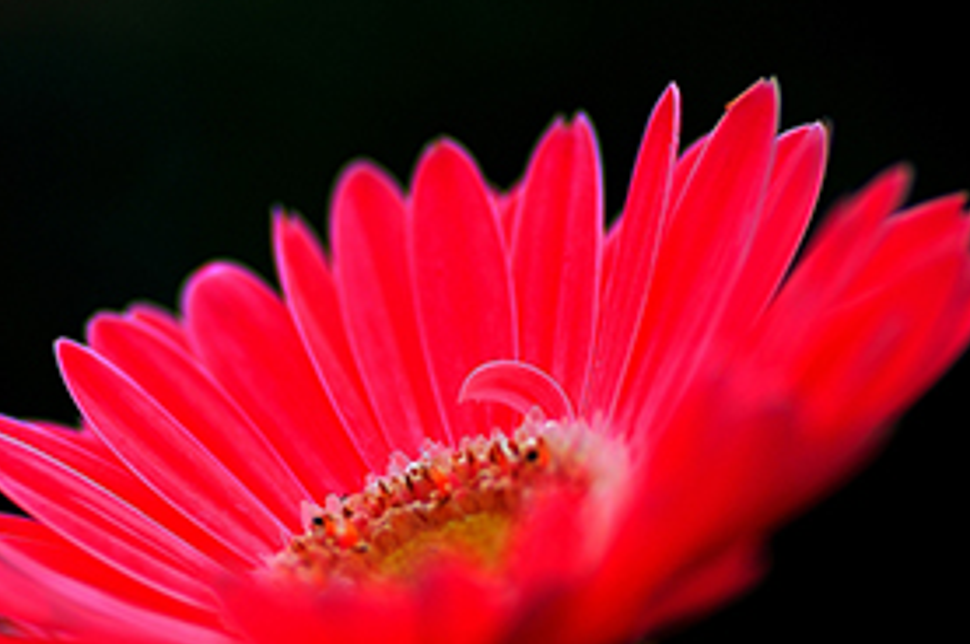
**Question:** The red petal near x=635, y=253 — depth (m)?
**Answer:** About 0.205 m

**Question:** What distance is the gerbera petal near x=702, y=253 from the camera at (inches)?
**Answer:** About 7.6 in

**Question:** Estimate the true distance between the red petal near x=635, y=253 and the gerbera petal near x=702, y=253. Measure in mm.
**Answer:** About 14 mm

